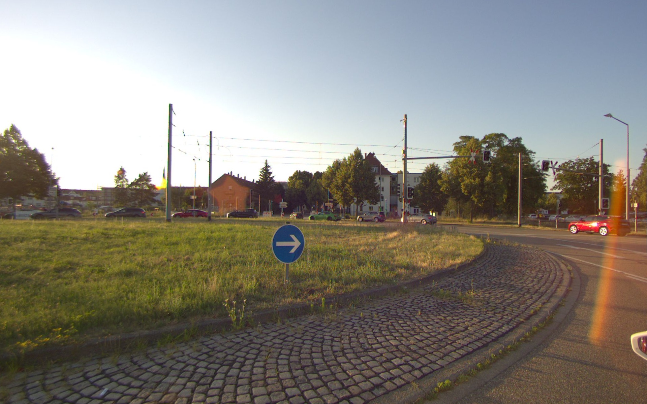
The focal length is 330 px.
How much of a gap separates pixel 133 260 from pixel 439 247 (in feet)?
26.9

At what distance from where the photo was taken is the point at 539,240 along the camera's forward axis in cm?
1639

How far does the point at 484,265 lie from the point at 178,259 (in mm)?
6907

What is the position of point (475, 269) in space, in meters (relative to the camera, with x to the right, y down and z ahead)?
(3.39, 1.43, 7.54)

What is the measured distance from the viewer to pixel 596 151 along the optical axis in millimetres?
32116

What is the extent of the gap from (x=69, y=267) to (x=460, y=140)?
180ft

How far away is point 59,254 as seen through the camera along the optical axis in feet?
24.3

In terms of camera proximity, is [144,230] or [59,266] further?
[144,230]

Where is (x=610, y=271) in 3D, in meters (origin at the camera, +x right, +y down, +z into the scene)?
(7.12, 1.60, 8.31)

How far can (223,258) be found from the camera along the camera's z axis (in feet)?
22.6

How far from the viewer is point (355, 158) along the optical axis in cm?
5880

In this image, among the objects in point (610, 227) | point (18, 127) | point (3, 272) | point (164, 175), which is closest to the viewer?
point (3, 272)

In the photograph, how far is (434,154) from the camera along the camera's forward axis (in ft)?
88.5

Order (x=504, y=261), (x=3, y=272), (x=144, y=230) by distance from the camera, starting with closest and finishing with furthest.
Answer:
(x=3, y=272)
(x=504, y=261)
(x=144, y=230)

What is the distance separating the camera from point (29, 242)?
902cm

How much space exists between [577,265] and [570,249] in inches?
188

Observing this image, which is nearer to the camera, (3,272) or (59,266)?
(3,272)

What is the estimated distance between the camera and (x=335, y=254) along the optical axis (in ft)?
26.8

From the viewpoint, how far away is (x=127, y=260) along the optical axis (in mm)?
6434

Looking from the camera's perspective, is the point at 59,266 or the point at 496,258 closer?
the point at 59,266

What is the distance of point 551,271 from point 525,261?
123 cm

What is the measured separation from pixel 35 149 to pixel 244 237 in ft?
220

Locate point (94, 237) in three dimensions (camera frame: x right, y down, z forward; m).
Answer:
(-7.04, 0.97, 10.08)
